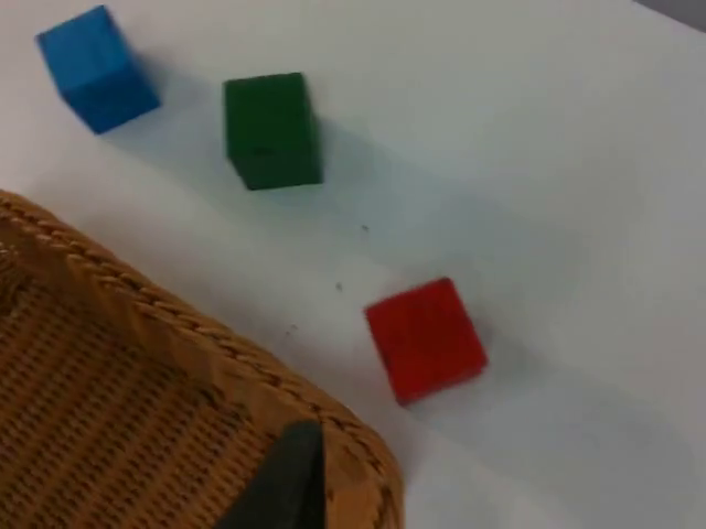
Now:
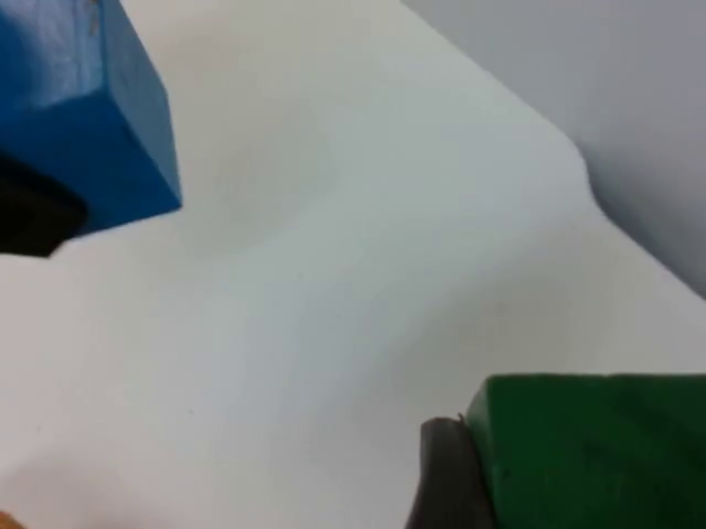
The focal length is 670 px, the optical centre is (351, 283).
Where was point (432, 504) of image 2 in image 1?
on the gripper
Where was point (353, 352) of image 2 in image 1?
[242, 62]
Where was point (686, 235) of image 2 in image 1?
out of view
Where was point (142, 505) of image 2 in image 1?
[111, 201]
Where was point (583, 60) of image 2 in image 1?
out of view
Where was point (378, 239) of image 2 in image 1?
out of view
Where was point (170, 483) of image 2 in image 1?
[127, 182]
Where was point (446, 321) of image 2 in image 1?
[310, 21]
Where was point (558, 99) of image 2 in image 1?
out of view
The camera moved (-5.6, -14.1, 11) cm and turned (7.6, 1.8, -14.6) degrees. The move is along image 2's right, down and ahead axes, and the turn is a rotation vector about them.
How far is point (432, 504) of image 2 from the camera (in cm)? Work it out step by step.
Match in image 1: it moves with the camera, so can't triangulate
Depth ≈ 8.7 cm
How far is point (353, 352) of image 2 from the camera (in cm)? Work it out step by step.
Match in image 1: (242, 62)
Lens distortion: small
Corrected for the turn = (242, 62) rotated by (-7.6, -1.8, 14.6) degrees = (271, 133)
Disparity in y = 133 − 352 = -219 px
Pixels from centre = 133 − 283 = -150 px
Depth = (focal length × move down − pixels from centre × move ahead) ÷ disparity = (670 × (-14.1) − (-150) × 11) ÷ (-219) = (-9447 − (-1650)) ÷ (-219) = -7797 ÷ (-219) = 35.6 cm
